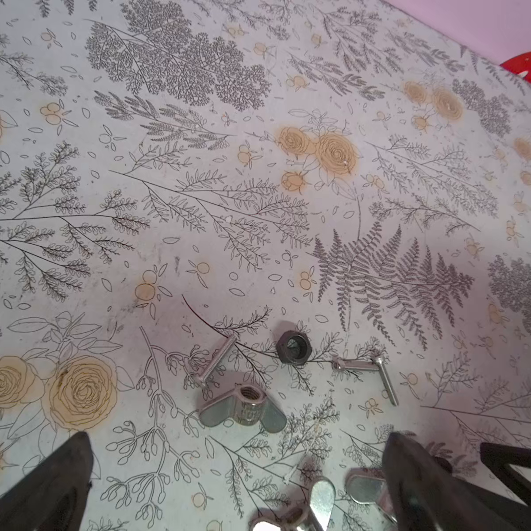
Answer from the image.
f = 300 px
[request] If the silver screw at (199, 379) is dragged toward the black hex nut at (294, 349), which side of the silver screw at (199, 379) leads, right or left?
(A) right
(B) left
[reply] (A) right
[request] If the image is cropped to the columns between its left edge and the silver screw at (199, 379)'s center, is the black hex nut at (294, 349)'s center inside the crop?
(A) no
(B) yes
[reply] (A) no
